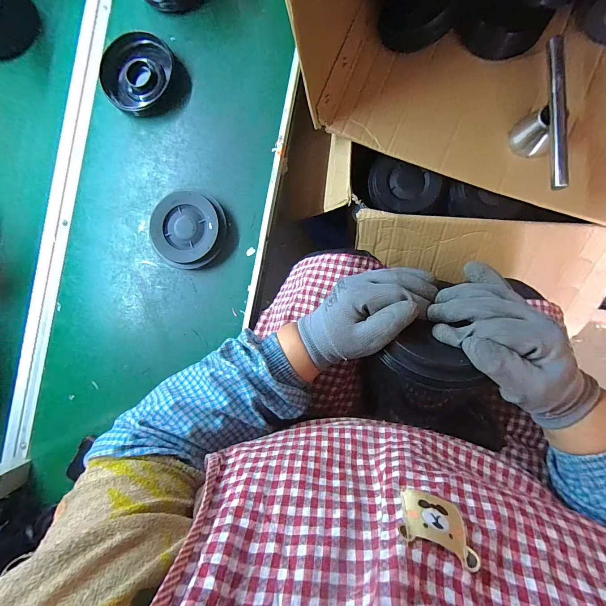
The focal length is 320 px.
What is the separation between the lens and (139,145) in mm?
522

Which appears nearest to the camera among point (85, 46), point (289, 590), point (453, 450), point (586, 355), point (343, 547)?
point (289, 590)

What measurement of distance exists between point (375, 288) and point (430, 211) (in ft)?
1.044

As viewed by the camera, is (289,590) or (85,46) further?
(85,46)

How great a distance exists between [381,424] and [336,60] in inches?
20.45

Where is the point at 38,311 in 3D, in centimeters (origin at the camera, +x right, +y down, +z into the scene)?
(-44.6, 1.5, 53.2)

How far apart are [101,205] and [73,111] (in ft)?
0.558

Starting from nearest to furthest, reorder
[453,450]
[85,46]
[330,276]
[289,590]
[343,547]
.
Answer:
[289,590] → [343,547] → [453,450] → [330,276] → [85,46]

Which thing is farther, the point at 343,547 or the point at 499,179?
the point at 499,179

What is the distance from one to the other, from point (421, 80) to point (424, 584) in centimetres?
61.5

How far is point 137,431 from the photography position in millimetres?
275

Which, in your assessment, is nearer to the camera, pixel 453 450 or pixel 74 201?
pixel 453 450

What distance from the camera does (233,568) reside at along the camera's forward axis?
0.565 ft

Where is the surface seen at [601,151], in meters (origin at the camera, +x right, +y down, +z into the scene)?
(0.431, -0.218, 0.456)

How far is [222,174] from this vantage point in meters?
0.504

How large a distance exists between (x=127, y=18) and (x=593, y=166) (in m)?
0.770

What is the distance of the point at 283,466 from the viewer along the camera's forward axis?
23.4cm

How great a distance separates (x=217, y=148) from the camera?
505mm

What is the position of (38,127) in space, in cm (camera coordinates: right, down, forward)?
(-46.6, -30.9, 55.7)

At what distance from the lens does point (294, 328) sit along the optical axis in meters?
0.330

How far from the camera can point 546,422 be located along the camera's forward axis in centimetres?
27.5

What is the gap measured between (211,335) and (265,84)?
0.414 m

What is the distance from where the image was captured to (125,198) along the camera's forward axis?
1.706ft
